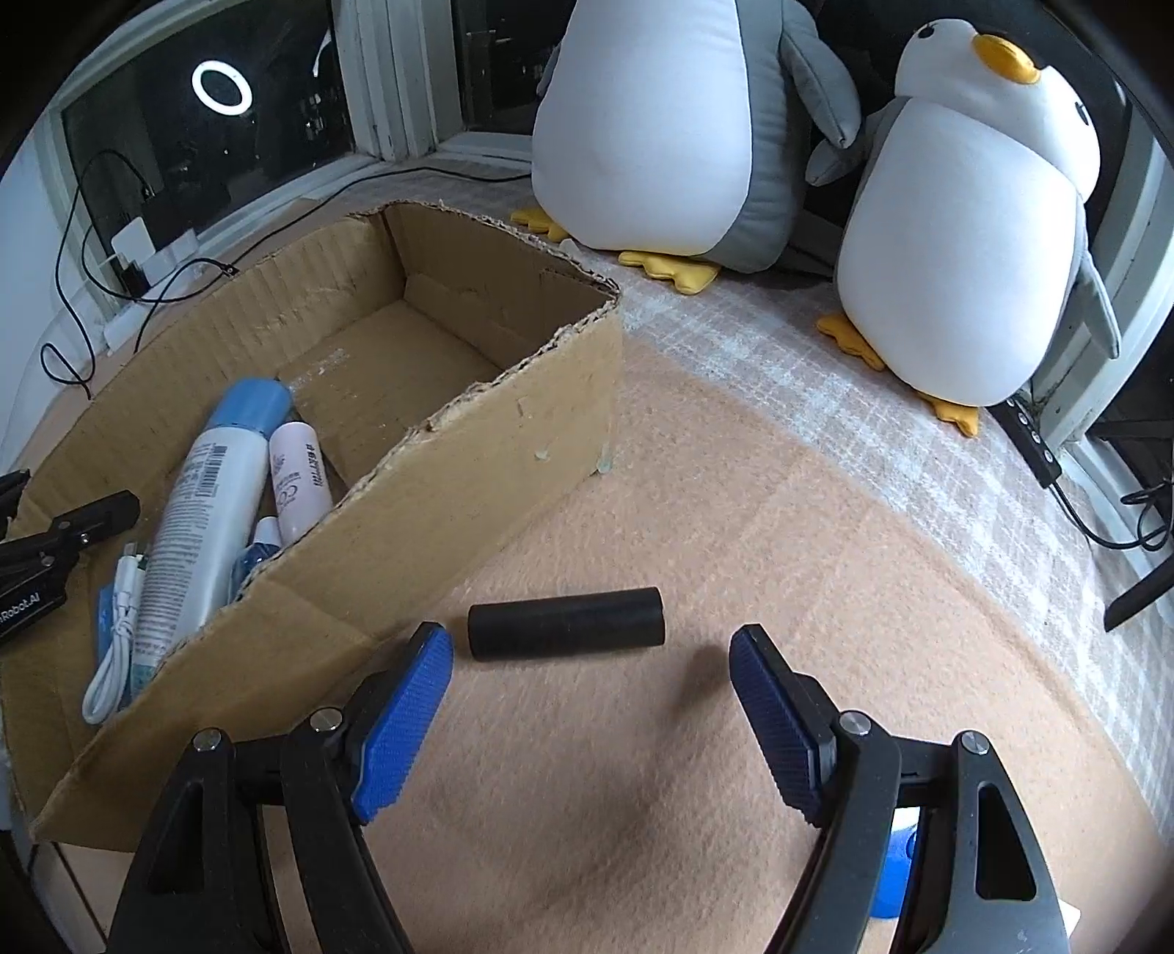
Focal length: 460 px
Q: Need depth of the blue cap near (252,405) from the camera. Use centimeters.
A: About 13.7 centimeters
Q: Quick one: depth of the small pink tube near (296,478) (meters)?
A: About 0.125 meters
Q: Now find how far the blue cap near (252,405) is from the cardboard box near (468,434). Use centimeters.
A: About 12.0 centimeters
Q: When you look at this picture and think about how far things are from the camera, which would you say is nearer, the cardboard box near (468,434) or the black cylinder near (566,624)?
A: The cardboard box
